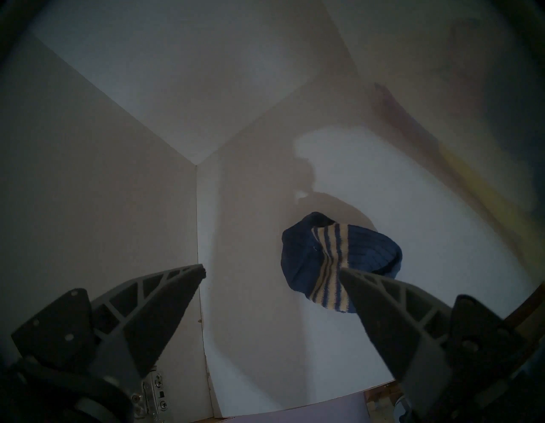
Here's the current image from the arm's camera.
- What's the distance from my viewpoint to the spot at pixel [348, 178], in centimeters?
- Estimated at 28.1 cm.
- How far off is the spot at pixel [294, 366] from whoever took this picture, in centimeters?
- I'd say 21.7 cm.
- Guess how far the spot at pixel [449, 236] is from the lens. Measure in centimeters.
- It's about 18.5 cm away.
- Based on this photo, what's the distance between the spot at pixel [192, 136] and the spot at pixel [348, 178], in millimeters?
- Approximately 375 mm.
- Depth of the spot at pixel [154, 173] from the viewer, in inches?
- Around 15.4 in.
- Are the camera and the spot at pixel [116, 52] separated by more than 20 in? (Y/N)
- N.
